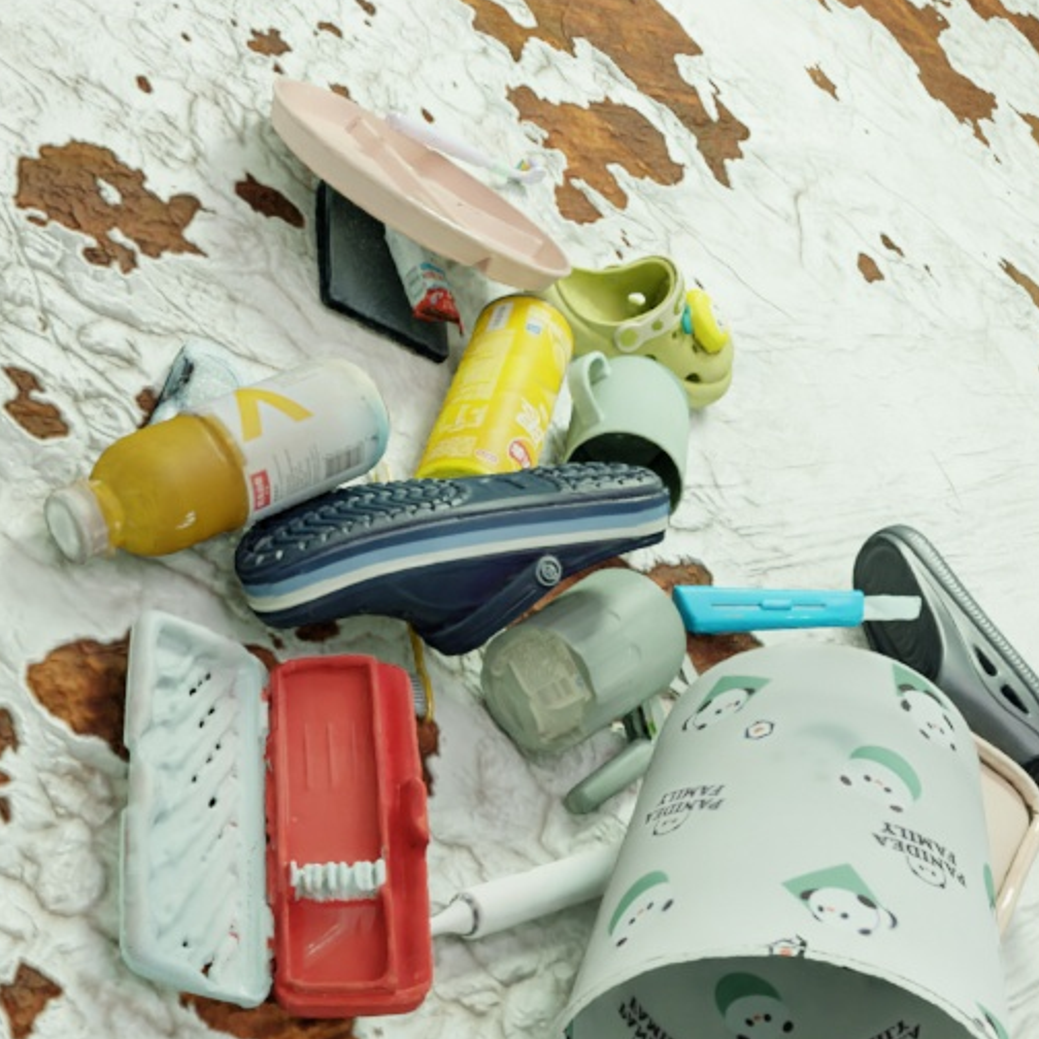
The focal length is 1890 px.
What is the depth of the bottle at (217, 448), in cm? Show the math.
Edge pixels: (49, 533), (382, 398)
Actual span: about 18.7 cm
Span in pixels = sqrt((382 - 49)^2 + (533 - 398)^2) = 359 px
Distance from the camera = focal length * actual span / span in pixels = 1890 * 18.7 / 359 = 98.4 cm
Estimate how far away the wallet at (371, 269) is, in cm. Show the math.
Edge pixels: (320, 181), (436, 362)
Actual span: about 14.3 cm
Span in pixels = sqrt((436 - 320)^2 + (362 - 181)^2) = 215 px
Distance from the camera = focal length * actual span / span in pixels = 1890 * 14.3 / 215 = 125.7 cm
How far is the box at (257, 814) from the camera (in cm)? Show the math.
Edge pixels: (300, 657), (300, 1018)
Actual span: about 17.4 cm
Span in pixels = 1018 - 657 = 361 px
Distance from the camera = focal length * actual span / span in pixels = 1890 * 17.4 / 361 = 91.1 cm
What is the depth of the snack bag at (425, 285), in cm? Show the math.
Edge pixels: (387, 228), (455, 344)
Actual span: about 8.8 cm
Span in pixels = sqrt((455 - 387)^2 + (344 - 228)^2) = 134 px
Distance from the camera = focal length * actual span / span in pixels = 1890 * 8.8 / 134 = 124.1 cm
